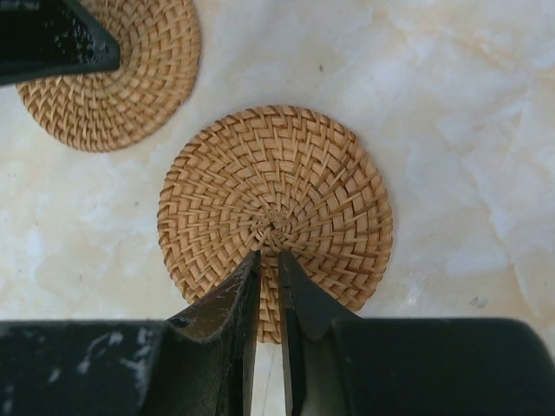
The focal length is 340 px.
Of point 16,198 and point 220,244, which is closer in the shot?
point 220,244

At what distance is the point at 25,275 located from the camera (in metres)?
0.184

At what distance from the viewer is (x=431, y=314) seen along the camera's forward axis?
14.9 centimetres

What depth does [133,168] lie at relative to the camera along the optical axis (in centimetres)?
16.8

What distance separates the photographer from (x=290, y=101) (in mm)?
153

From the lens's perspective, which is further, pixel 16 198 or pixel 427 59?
pixel 16 198

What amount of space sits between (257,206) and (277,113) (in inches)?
1.64

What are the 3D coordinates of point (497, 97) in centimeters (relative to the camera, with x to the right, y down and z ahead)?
(9.1, -4.7, 13.8)

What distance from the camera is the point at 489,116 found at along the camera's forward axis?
0.458ft

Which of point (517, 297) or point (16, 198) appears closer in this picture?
point (517, 297)

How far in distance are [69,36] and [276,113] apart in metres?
0.084

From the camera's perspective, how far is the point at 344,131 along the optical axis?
0.146 m

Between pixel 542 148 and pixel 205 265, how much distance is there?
0.495ft

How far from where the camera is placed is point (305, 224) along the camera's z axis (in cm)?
14.8

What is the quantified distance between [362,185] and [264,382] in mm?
105

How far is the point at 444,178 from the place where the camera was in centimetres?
14.4

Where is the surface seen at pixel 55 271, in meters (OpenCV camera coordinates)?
(-0.119, 0.033, 0.180)

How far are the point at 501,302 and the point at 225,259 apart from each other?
121mm

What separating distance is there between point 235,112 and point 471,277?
0.418ft

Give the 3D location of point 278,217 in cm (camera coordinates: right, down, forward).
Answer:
(0.1, 0.3, 14.8)

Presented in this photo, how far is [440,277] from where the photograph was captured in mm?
147
